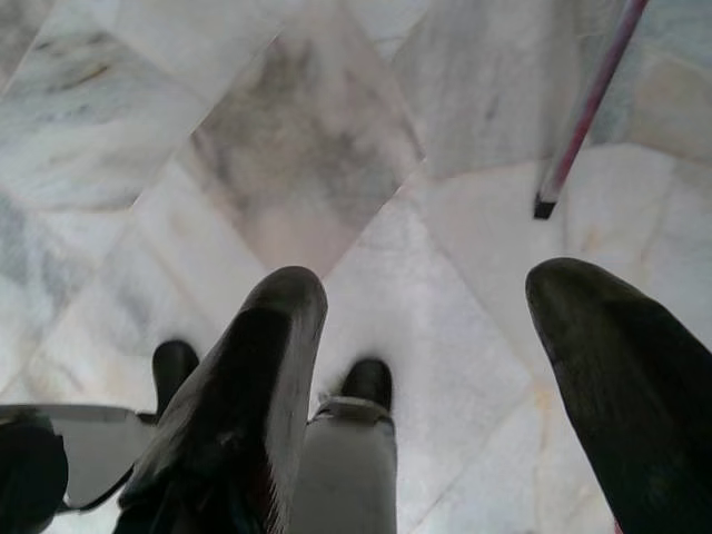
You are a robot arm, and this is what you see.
Prompt: What's the z-distance of pixel <146, 129> from the camera?
a) 25.7 centimeters
b) 71.0 centimeters
c) 118.1 centimeters
d) 42.7 centimeters
Response: b

Prompt: What's the z-distance of the thin stand leg located at <585, 112> from the camera?
a) 88.0 centimeters
b) 242.3 centimeters
c) 146.0 centimeters
d) 53.0 centimeters
Response: d

Prompt: What's the z-distance of pixel <386, 363> from the camera?
a) 90.3 centimeters
b) 64.0 centimeters
Response: b

Prompt: What's the z-distance of pixel <493, 425> from the camera?
a) 61.9 centimeters
b) 102.6 centimeters
Response: a

